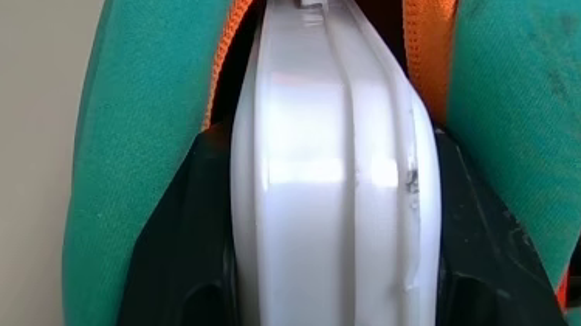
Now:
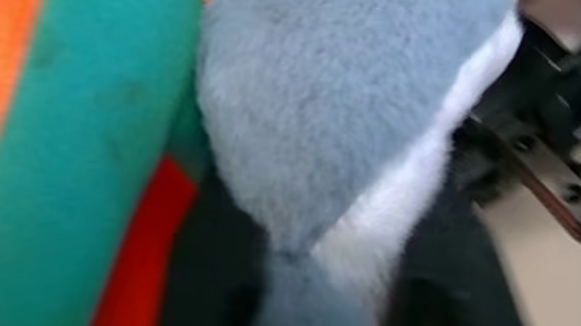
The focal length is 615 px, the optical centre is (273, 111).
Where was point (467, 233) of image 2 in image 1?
on the gripper
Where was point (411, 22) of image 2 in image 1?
out of view
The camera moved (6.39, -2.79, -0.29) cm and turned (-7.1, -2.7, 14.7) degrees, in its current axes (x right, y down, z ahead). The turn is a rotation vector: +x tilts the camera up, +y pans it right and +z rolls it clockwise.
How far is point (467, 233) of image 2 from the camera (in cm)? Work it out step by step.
In image 1: it moves with the camera, so can't triangulate
Depth ≈ 9.2 cm
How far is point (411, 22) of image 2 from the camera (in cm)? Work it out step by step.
In image 1: out of view, so can't triangulate
Depth ≈ 10.0 cm
